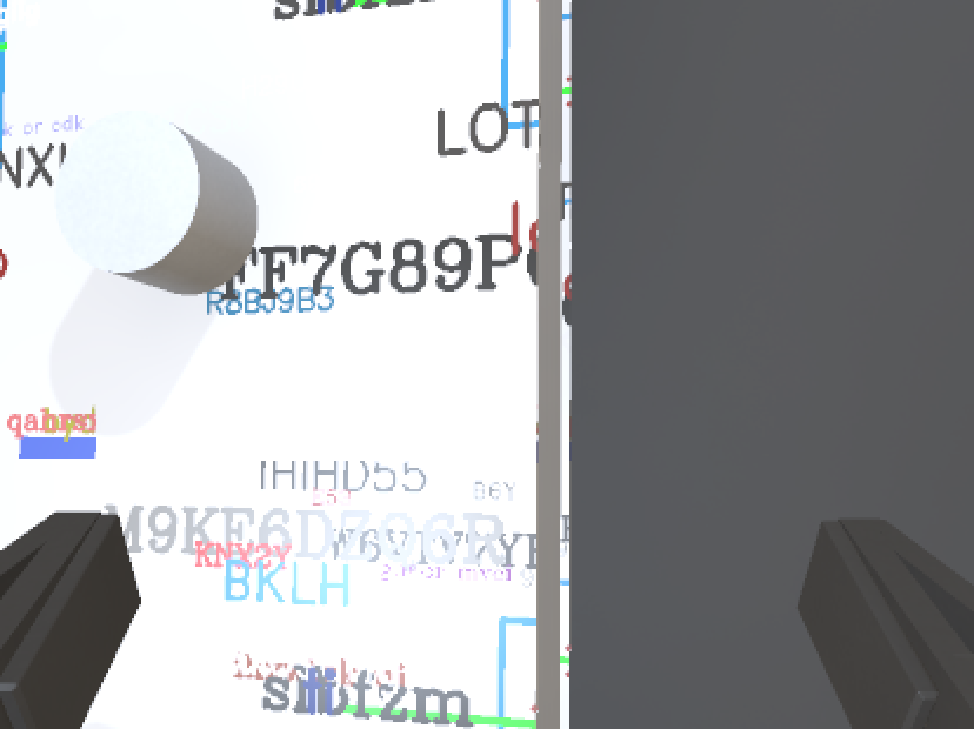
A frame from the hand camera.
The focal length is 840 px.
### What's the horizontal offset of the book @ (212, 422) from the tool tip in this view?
Left by 3.6cm

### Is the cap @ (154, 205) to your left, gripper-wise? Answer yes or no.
Yes

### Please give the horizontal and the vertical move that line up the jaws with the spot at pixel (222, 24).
Left by 3.5cm, up by 5.1cm

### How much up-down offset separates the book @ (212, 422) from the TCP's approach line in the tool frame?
Up by 0.4cm

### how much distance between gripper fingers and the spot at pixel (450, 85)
Around 6.2cm

